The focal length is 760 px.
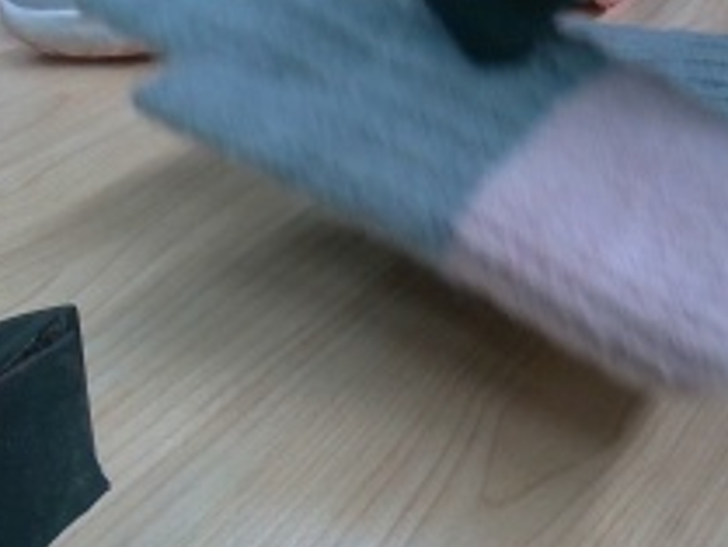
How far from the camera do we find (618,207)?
0.14 metres

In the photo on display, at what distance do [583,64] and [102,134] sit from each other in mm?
176

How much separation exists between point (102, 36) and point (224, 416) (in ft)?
0.64

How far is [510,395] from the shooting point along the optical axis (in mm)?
168

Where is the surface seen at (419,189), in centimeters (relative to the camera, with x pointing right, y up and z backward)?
(1.0, 1.5, -14.0)

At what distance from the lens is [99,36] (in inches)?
11.83

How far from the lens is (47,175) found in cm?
24.7

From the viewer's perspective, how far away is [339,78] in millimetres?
158

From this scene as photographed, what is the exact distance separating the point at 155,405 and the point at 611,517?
9.9cm

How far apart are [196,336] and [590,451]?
0.314 ft

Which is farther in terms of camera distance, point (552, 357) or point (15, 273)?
point (15, 273)

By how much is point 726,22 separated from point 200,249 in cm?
26.4

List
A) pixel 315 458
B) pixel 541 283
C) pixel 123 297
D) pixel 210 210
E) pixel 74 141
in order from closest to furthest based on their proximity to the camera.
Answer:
pixel 541 283
pixel 315 458
pixel 123 297
pixel 210 210
pixel 74 141

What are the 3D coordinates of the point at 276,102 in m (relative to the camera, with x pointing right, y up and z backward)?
(-0.017, 0.034, -0.154)

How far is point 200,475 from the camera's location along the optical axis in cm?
15.3

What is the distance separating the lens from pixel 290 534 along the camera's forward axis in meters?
0.14

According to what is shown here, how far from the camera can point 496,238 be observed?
0.13 m

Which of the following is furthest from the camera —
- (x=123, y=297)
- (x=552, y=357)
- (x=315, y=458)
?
(x=123, y=297)

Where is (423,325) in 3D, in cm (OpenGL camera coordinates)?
(1.5, -1.3, -18.7)

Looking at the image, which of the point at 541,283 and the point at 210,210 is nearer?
the point at 541,283

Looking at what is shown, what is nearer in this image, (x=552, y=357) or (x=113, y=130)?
(x=552, y=357)

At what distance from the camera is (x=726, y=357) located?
4.98 inches

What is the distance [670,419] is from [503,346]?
41 mm
